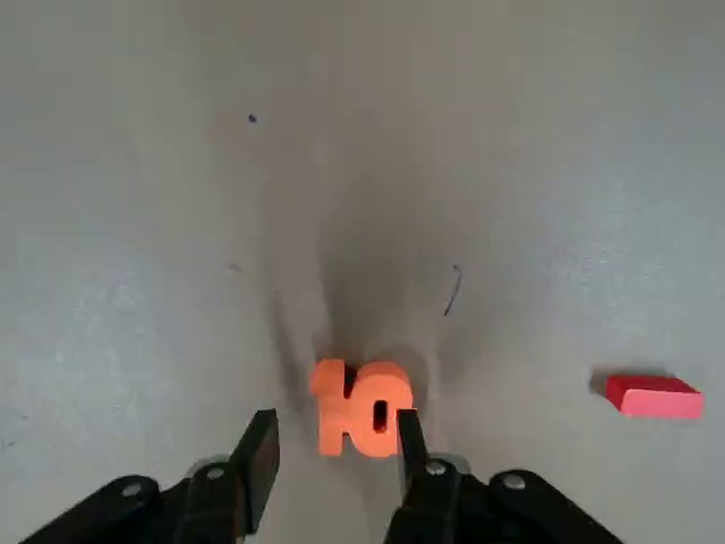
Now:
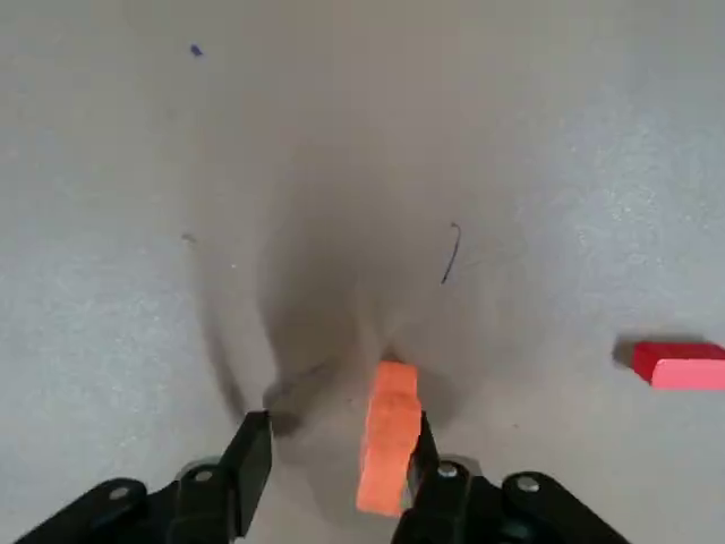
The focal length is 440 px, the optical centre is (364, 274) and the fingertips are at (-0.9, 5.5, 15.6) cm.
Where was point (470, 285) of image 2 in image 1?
[468, 318]
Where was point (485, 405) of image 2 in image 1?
[479, 421]
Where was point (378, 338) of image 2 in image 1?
[392, 358]
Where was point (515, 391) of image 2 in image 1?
[505, 411]
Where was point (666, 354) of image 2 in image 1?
[634, 385]
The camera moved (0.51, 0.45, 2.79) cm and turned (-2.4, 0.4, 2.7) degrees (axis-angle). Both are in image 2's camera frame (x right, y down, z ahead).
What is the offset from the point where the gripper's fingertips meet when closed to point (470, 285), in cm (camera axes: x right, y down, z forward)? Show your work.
In image 1: (468, 318)
Lens distortion: small
With the camera's turn undone = (468, 318) rotated by (2.4, -0.4, -2.7) degrees = (466, 295)
Shift in y = 295 - 285 = 10 px
Pixels from centre = 295 - 274 = 21 px
Depth = (focal length * move down - pixels from centre * move ahead) / shift = (440 * 0.45 - 21 * 2.79) / 10 = (198 - 58.59) / 10 = 139.41 / 10 = 13.9 cm
Right of the camera = (x - centre x) * depth / focal length = (470 - 364) * 13.9 / 440 = 3.3 cm
Down from the camera = (y - centre y) * depth / focal length = (285 - 274) * 13.9 / 440 = 0.3 cm
From the fingertips = (right, down, depth) - fingertips = (3.3, 0.3, 13.9) - (-0.9, 5.5, 15.6) = (4.2, -5.2, -1.7) cm
Between the fingers? no
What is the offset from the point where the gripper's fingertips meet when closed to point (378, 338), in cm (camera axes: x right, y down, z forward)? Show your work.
In image 1: (392, 358)
Lens distortion: small, but the shift is too small to rely on once the turn is undone
Depth by eye: about 15.3 cm
Right of the camera = (x - centre x) * depth / focal length = (378 - 364) * 15.3 / 440 = 0.5 cm
Down from the camera = (y - centre y) * depth / focal length = (338 - 274) * 15.3 / 440 = 2.2 cm
From the fingertips = (right, down, depth) - fingertips = (0.5, 2.2, 15.3) - (-0.9, 5.5, 15.6) = (1.4, -3.3, -0.3) cm
Between the fingers? no
